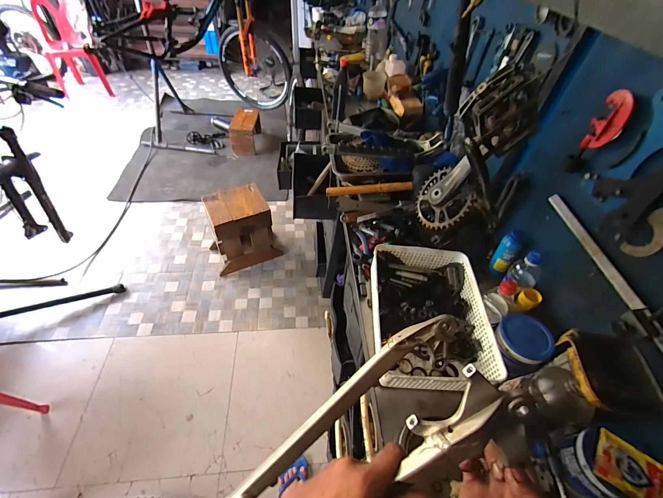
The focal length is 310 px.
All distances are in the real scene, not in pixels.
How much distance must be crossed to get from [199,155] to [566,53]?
99.01 inches

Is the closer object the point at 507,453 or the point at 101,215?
the point at 507,453

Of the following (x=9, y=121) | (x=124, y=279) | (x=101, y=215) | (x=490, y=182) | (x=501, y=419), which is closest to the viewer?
(x=501, y=419)

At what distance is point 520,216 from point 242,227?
1.264 m

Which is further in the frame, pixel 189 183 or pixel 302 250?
pixel 189 183

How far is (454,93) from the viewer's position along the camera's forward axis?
723mm

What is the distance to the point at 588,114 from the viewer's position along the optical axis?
0.585 metres

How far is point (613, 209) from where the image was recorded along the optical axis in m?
0.543

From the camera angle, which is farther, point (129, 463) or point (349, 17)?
point (349, 17)

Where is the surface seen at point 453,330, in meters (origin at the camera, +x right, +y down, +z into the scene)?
(0.174, 0.116, 0.440)

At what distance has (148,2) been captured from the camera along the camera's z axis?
2010 millimetres

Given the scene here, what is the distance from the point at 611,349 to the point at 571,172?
39.7cm

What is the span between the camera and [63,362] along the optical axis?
1.445 metres

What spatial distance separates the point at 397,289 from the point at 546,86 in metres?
0.565

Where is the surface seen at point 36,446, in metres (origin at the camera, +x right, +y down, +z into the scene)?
(-1.182, 0.791, 1.238)

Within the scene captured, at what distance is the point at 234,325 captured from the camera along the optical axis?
1.627 meters

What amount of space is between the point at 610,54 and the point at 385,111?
915 millimetres

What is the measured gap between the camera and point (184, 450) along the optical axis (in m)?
1.243

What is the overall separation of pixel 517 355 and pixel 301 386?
1063 mm

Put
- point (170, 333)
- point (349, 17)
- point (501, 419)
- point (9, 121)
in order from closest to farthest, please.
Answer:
1. point (501, 419)
2. point (9, 121)
3. point (170, 333)
4. point (349, 17)

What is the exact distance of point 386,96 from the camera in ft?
5.031

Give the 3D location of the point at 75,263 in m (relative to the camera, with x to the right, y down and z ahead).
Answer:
(-1.488, 0.084, 1.796)

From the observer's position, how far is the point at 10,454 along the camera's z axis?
4.021ft
